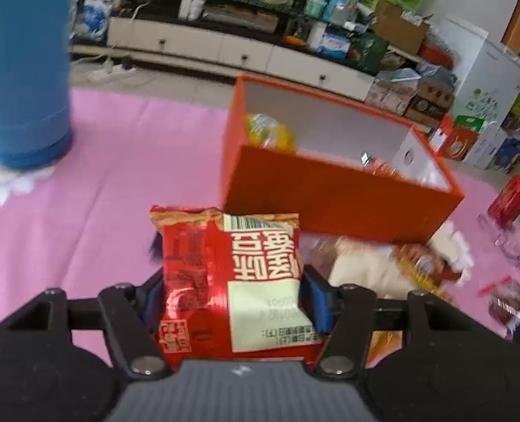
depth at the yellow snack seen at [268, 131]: 40.6 cm.
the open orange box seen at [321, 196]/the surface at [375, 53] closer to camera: The open orange box seen at [321, 196].
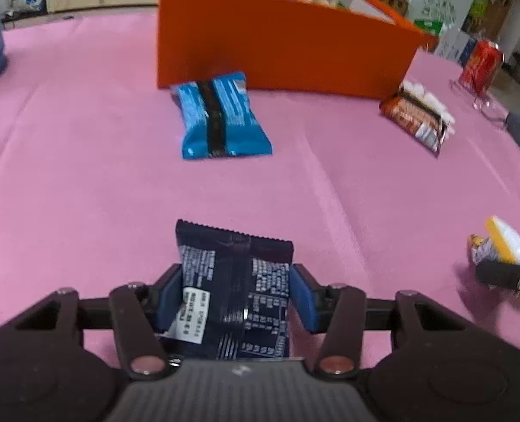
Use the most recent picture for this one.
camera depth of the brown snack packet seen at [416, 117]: 31.9 cm.
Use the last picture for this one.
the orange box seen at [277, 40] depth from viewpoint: 27.1 cm.
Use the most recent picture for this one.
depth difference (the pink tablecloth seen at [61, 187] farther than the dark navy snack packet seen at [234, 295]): 5.4 cm.
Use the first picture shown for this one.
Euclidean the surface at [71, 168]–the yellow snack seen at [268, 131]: 25.4 cm.
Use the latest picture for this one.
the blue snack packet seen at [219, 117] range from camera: 24.1 cm.
